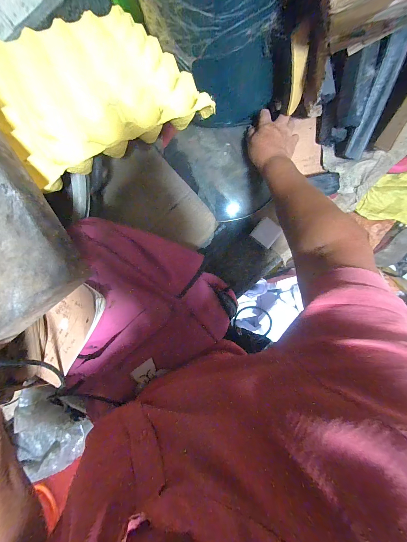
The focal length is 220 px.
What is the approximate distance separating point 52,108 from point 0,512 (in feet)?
1.549

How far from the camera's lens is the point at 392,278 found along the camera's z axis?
1221 millimetres

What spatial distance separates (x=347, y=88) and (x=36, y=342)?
64.3 cm

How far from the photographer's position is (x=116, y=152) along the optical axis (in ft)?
0.909

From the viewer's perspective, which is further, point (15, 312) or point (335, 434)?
point (15, 312)

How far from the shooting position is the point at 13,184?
8.32 inches

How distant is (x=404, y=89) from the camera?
364 millimetres

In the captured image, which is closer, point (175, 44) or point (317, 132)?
point (175, 44)

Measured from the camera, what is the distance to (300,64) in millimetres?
326

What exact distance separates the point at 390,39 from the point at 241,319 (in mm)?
866

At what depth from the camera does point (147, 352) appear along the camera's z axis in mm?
397

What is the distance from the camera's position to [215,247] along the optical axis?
484 millimetres

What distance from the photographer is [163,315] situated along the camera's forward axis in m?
0.380

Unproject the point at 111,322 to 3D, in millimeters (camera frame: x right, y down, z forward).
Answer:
(-165, 92, 393)

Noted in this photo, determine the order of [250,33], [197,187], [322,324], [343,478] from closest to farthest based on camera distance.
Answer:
[343,478] < [322,324] < [250,33] < [197,187]

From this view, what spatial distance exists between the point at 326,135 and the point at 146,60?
0.351 meters

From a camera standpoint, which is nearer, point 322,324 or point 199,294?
point 322,324

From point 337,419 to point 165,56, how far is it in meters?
0.465

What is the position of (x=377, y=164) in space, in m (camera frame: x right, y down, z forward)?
(0.368, -0.225, 0.464)

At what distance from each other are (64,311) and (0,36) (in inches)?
17.90

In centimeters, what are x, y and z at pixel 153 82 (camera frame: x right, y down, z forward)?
(-6.9, -26.3, 30.6)

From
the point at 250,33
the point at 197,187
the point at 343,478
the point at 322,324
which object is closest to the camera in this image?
the point at 343,478

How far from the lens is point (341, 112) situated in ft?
1.327
